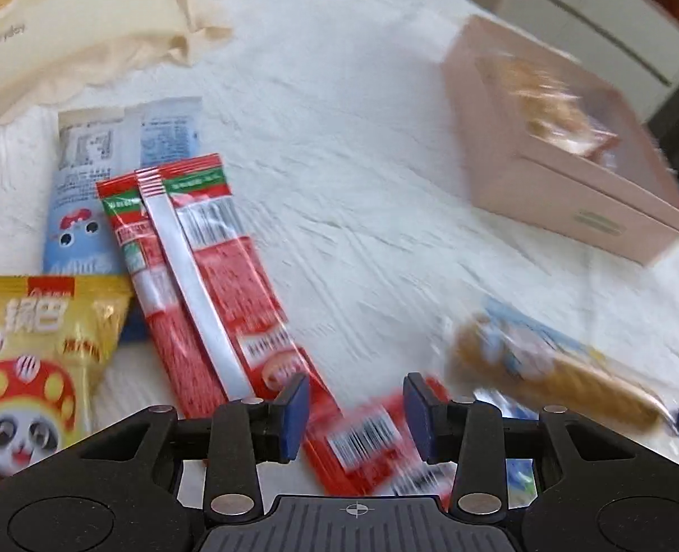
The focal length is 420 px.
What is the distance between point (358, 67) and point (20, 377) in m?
0.322

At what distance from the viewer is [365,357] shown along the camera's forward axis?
195 mm

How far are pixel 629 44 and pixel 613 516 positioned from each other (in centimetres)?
143.2

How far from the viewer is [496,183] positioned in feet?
0.815

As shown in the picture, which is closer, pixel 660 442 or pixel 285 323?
pixel 285 323

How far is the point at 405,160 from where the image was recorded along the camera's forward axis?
273 millimetres

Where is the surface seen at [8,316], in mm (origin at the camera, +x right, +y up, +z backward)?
(-137, -16, -131)

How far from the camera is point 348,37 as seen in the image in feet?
1.133

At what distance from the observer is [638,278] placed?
291 mm

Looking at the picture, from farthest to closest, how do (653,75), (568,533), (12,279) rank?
(653,75)
(12,279)
(568,533)

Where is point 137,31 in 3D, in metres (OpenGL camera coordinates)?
(-0.157, 0.186, -0.252)

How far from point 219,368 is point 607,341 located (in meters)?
0.249

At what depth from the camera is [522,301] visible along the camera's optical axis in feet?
0.787

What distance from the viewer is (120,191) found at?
0.563 ft

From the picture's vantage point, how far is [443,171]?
278 millimetres

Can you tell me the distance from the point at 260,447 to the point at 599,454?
0.245 feet

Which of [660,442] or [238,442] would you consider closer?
[238,442]

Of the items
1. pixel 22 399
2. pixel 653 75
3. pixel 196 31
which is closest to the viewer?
pixel 22 399

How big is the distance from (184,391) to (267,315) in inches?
1.84

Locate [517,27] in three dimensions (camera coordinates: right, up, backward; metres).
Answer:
(0.540, 0.769, -1.035)

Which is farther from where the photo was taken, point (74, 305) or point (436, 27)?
point (436, 27)

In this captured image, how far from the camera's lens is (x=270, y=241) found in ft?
0.700

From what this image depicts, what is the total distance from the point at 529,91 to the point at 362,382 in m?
0.259
